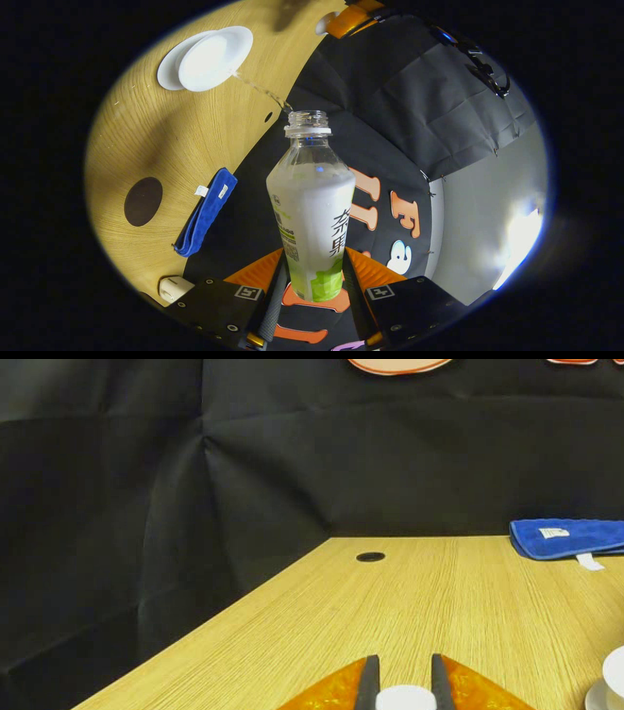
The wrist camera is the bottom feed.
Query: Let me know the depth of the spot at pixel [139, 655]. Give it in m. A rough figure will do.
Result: 0.53 m.
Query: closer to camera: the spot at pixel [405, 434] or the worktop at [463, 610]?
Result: The worktop at [463, 610].
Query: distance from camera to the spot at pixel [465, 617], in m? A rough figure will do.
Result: 0.38 m.
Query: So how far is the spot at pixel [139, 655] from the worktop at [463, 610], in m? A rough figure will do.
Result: 0.55 m.
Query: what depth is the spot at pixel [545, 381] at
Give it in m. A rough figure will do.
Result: 0.47 m.
